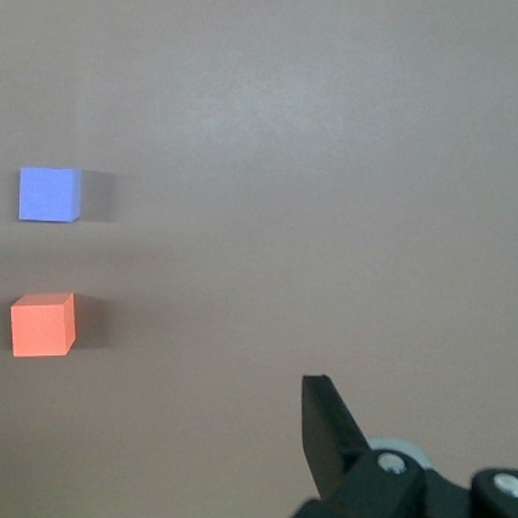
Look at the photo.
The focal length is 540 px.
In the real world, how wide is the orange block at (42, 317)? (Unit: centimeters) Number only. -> 7.2
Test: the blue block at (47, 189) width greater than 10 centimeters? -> No
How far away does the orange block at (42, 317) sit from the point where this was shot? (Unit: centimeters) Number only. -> 62.4
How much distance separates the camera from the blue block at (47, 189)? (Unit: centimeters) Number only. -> 61.8
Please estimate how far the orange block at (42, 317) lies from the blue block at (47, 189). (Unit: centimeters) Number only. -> 14.9
